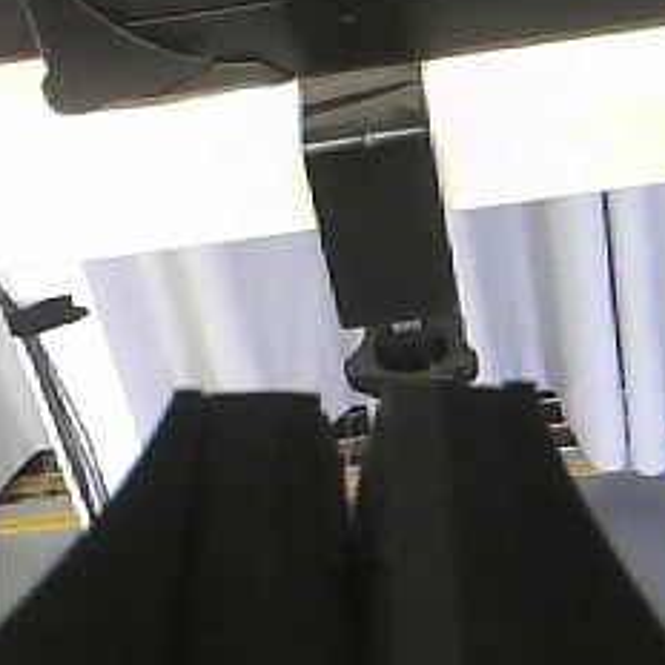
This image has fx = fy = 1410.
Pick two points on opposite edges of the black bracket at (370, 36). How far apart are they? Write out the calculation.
Physical size ≈ 2.9 cm
Opposite edges: (298, 50), (414, 28)
Size in the image = √((414 - 298)² + (50 - 28)²) = 118 px
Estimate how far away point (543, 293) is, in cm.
129.3
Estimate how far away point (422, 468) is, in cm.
9.9
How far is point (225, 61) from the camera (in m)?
0.35
